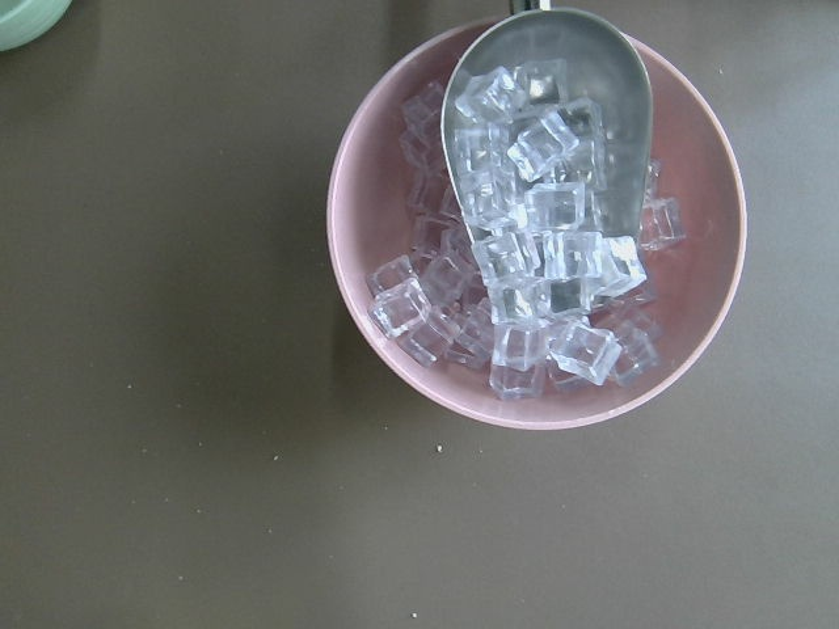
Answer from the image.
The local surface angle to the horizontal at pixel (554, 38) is 39°.
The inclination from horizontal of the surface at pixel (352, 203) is 73°.
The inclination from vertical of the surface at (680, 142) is 11°.
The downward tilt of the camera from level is 85°.
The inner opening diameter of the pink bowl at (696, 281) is 19.0 centimeters.
